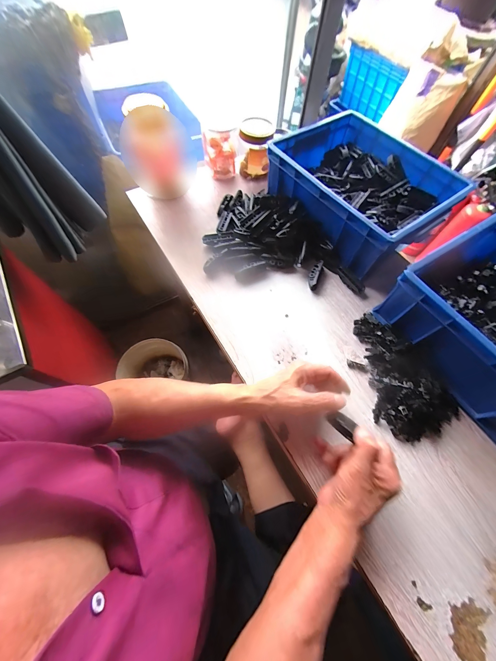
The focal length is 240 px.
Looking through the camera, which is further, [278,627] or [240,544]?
[240,544]

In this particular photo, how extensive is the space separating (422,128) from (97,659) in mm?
2011

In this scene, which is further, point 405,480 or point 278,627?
point 405,480

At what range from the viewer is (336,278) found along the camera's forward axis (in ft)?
1.693

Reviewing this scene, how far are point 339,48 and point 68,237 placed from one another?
248.7cm

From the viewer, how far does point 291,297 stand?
0.495 metres

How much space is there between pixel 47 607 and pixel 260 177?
2.536 feet

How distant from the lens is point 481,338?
0.327m

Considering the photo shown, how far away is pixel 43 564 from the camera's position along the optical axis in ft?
0.568

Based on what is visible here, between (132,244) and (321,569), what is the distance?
3.842 feet

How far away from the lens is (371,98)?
62.75 inches

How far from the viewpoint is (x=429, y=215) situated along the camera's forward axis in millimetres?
431

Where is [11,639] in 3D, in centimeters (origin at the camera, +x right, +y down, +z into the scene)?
(-13.4, 17.5, 13.8)

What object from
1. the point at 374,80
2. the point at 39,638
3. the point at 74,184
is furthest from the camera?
the point at 374,80

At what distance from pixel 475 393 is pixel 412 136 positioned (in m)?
1.576

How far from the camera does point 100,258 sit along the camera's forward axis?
3.646 feet

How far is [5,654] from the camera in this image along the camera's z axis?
13.3 centimetres

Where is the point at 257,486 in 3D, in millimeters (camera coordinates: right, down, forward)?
(21, 326, 508)

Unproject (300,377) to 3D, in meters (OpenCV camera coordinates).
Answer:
(0.073, 0.064, 0.337)

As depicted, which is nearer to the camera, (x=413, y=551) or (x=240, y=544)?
(x=413, y=551)

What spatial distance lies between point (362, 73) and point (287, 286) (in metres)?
2.002

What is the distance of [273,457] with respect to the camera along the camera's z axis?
51.9cm

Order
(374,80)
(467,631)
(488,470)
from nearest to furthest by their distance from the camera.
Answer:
(467,631) < (488,470) < (374,80)
